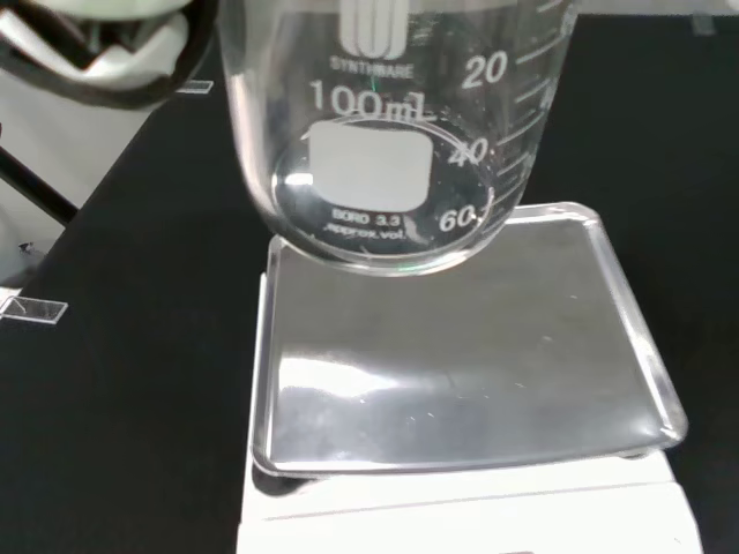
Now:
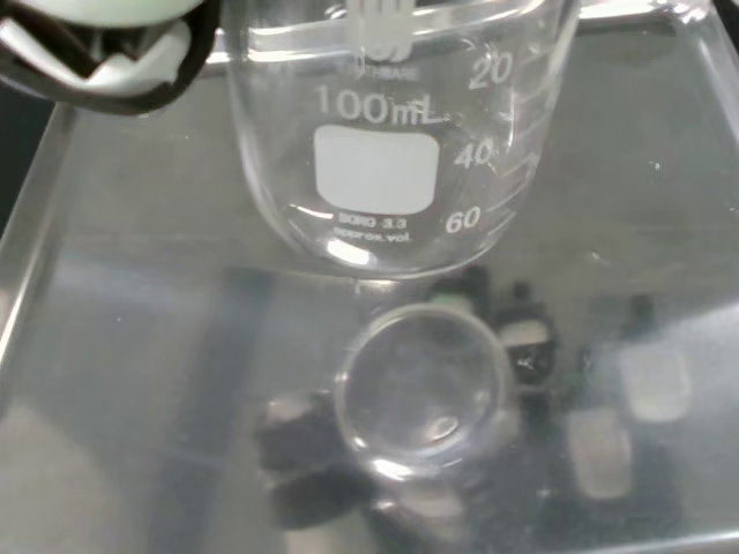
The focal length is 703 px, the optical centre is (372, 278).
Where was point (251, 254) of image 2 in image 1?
[381, 334]
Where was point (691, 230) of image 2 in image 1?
[595, 324]
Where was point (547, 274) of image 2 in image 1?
[529, 344]
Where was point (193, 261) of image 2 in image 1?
[352, 337]
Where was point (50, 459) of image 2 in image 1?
[301, 428]
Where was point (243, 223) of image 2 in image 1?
[374, 318]
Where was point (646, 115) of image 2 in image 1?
[573, 268]
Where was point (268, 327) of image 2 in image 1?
[396, 368]
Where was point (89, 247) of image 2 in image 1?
[295, 330]
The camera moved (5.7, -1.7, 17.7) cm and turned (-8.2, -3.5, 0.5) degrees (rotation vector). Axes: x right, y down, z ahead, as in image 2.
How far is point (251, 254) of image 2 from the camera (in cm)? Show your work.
Match in image 1: (381, 334)
Lens distortion: small
Without the rotation = (381, 334) rotated by (8.2, 3.5, -0.5) degrees = (424, 233)
Disparity in x = 424 - 251 = 173 px
Pixels from centre = 424 - 372 = 52 px
Depth = (focal length × move right - pixels from centre × move ahead) / disparity = (703 × 5.7 - 52 × 17.7) / 173 = (4007.1 - 920.4) / 173 = 3086.7 / 173 = 17.8 cm
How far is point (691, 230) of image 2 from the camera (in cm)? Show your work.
Match in image 1: (595, 324)
Lens distortion: small
Without the rotation = (595, 324) rotated by (8.2, 3.5, -0.5) degrees = (644, 221)
Disparity in x = 644 - 691 = -47 px
Pixels from centre = 644 - 372 = 272 px
Depth = (focal length × move right - pixels from centre × move ahead) / disparity = (703 × 5.7 - 272 × 17.7) / (-47) = (4007.1 - 4814.4) / (-47) = -807.3 / (-47) = 17.2 cm
